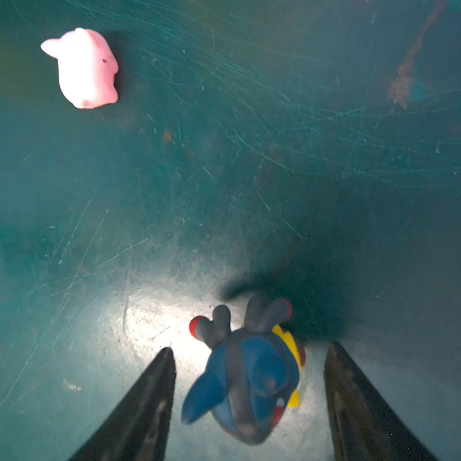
Sweeping a ruler's edge top-to-bottom across the picture, which object does it meet first, the blue-hooded yellow figurine or the pink pig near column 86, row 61?
A) the blue-hooded yellow figurine
B) the pink pig
=> B)
If a sensor reports each object's distance from the lens in meters, which reading would be lower, the blue-hooded yellow figurine or the pink pig?
A) the blue-hooded yellow figurine
B) the pink pig
=> A)
The arm nudges the blue-hooded yellow figurine directly toward the pink pig. In which image direction does the blue-hooded yellow figurine move, right or left?
A) right
B) left
=> B)
If a portrait-mode effect kept the foreground crisp and blurred the background, which of the blue-hooded yellow figurine or the pink pig would end up blurrier?
A) the pink pig
B) the blue-hooded yellow figurine
=> A)
If you flipped this picture across its vertical axis, on which side of the blue-hooded yellow figurine would the pink pig be: right or left?
A) left
B) right
=> B)
If objects were handed over in order from the top of the image to the bottom, which of the pink pig or the blue-hooded yellow figurine would be handed over last?
A) the blue-hooded yellow figurine
B) the pink pig
=> A)
